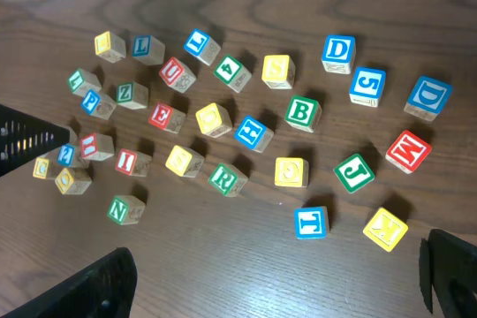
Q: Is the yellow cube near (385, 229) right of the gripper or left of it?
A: right
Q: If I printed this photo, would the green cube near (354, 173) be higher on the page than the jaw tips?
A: yes
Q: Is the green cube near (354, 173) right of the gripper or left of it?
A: right
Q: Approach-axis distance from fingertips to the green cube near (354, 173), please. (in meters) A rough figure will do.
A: 0.18
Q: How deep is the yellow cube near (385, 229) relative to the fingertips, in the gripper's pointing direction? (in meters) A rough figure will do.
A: 0.14
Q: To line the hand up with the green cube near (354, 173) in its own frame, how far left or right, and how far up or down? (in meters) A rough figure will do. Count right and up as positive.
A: [0.08, -0.06]
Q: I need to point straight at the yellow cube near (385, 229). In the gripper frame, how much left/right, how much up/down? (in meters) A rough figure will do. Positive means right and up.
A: [0.11, -0.10]
